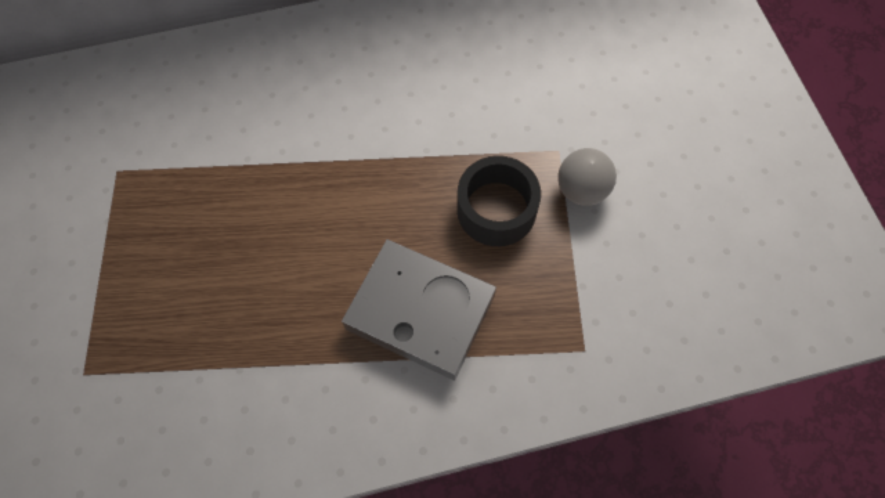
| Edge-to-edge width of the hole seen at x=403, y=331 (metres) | 0.023 metres |
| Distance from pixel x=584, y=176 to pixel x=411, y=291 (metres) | 0.241 metres |
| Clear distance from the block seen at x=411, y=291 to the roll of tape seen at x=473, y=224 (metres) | 0.055 metres |
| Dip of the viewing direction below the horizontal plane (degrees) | 67° |
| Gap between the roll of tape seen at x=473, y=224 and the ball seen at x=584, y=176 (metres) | 0.027 metres |
